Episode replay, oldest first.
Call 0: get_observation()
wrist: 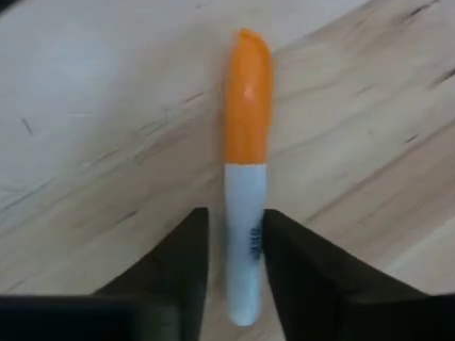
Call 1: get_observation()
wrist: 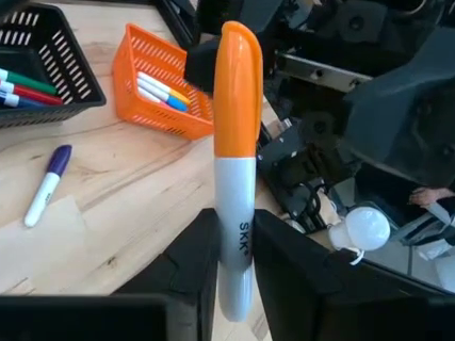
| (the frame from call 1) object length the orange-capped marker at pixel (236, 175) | 0.088 meters |
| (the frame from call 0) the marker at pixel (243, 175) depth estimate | 0.083 meters |
